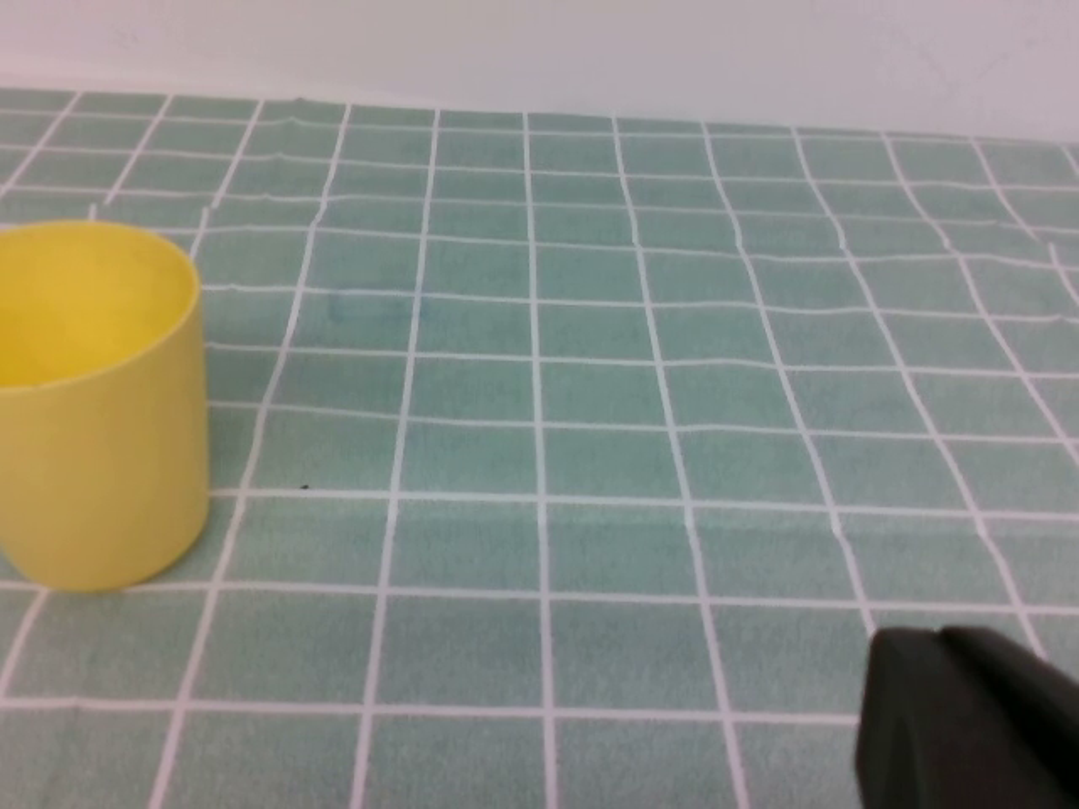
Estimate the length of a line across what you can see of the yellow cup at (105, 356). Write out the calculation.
Physical size ≈ 10.5 cm
Opposite edges: (105, 223), (105, 590)
Size in pixels = 590 - 223 = 367 px
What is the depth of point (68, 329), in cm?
30.5
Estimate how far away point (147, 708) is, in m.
0.271
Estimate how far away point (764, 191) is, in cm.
52.5
